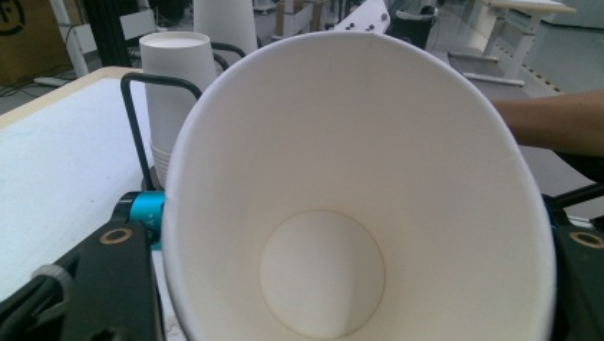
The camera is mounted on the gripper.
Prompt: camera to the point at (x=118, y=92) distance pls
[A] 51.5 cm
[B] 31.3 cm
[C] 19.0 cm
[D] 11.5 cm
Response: [A]

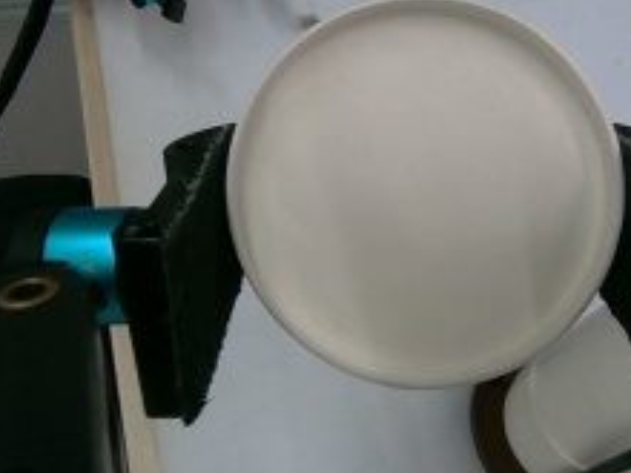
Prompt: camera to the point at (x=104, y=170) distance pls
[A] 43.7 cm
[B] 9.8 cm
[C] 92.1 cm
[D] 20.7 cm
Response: [A]

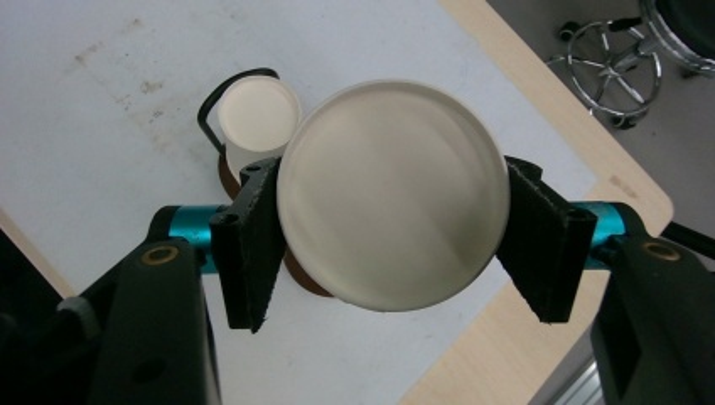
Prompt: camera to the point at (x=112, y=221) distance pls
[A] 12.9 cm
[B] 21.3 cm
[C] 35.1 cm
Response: [C]

